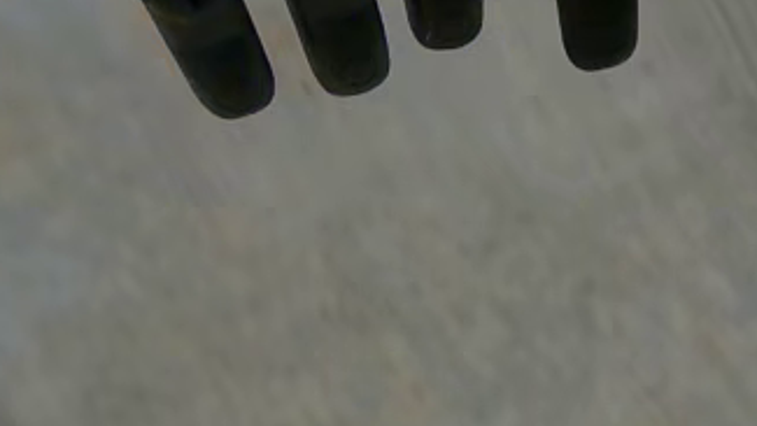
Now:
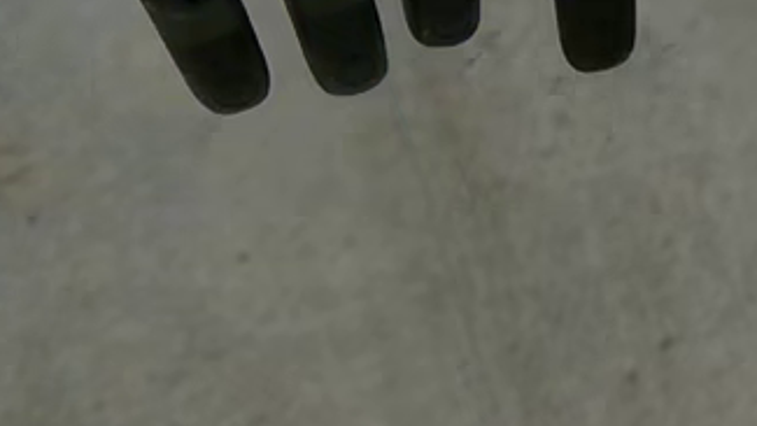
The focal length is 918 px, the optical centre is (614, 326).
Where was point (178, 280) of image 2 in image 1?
[472, 138]
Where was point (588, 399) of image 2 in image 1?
out of view
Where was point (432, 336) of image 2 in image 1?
out of view
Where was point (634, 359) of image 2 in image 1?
out of view
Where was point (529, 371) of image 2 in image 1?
out of view
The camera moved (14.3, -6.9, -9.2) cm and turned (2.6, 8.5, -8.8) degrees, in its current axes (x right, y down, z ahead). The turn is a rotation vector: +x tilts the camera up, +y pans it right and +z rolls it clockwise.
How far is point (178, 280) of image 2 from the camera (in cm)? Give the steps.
Same point in image 1: (472, 138)
Lens distortion: small
Corrected for the turn = (472, 138) rotated by (-2.6, -8.5, 8.8) degrees = (359, 145)
Disparity in x = 359 - 178 = 181 px
Pixels from centre = 359 - 614 = -255 px
Depth = (focal length × move right - pixels from centre × move ahead) / disparity = (918 × 14.3 - (-255) × (-9.2)) / 181 = (13127.4 - 2346) / 181 = 10781.4 / 181 = 59.6 cm
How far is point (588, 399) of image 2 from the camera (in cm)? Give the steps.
Same point in image 1: out of view, so can't triangulate
Depth by eye ≈ 68.2 cm
